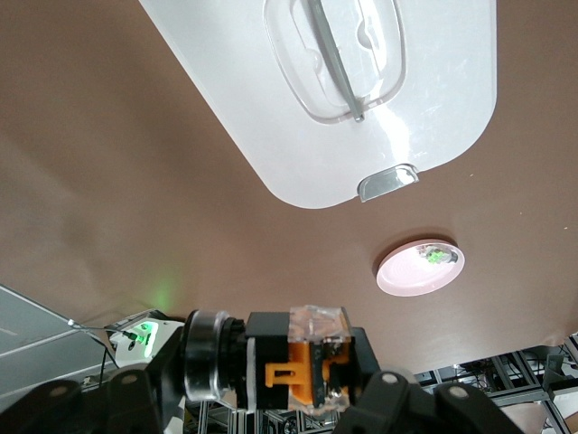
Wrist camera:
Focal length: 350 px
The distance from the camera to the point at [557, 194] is 25.0 inches.
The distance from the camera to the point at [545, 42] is 17.2 inches.
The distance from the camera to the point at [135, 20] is 15.1 inches.
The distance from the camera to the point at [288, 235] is 25.8 inches.
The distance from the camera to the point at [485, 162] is 22.3 inches.
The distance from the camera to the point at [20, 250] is 24.9 inches.
